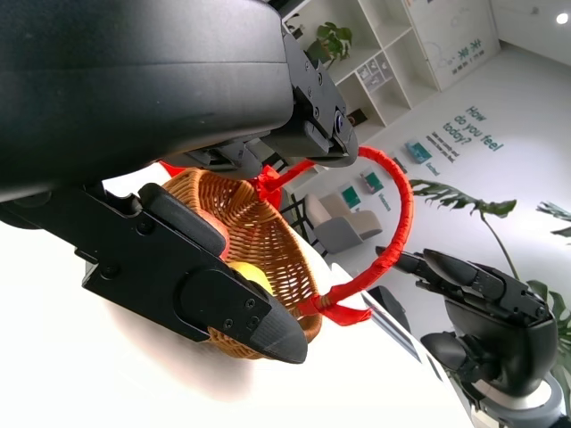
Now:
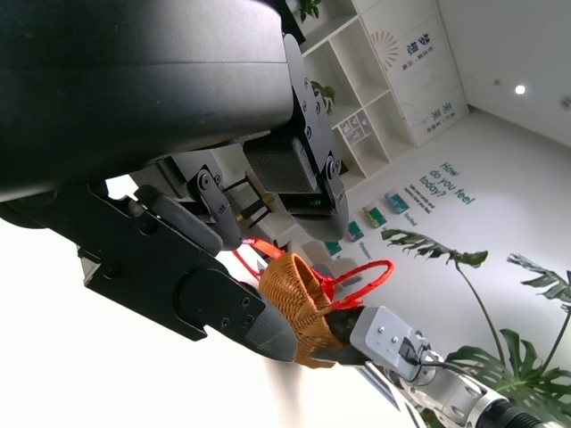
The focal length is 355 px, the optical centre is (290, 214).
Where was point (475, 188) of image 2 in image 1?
[503, 134]
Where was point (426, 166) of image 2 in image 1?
[450, 111]
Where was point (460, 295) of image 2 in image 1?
[484, 246]
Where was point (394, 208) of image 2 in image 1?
[415, 157]
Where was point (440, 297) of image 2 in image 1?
[462, 248]
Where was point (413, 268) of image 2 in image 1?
[435, 219]
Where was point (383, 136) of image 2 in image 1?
[404, 81]
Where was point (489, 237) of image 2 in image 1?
[517, 183]
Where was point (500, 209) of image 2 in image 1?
[530, 156]
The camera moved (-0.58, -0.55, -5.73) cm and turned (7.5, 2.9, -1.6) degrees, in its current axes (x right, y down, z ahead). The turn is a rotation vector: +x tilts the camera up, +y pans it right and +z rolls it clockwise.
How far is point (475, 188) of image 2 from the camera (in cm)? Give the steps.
In image 1: (503, 134)
Lens distortion: small
With the camera's turn undone = (503, 134) rotated by (-7.5, -2.9, 1.6) degrees = (477, 189)
Shift in x = 477 − 475 = 2 px, too small to triangulate
Depth ≈ 329.8 cm
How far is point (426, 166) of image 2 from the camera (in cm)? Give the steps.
In image 1: (450, 111)
Lens distortion: small
With the camera's turn undone = (450, 111) rotated by (-7.5, -2.9, 1.6) degrees = (427, 165)
Shift in x = 427 − 426 = 1 px, too small to triangulate
Depth ≈ 381.5 cm
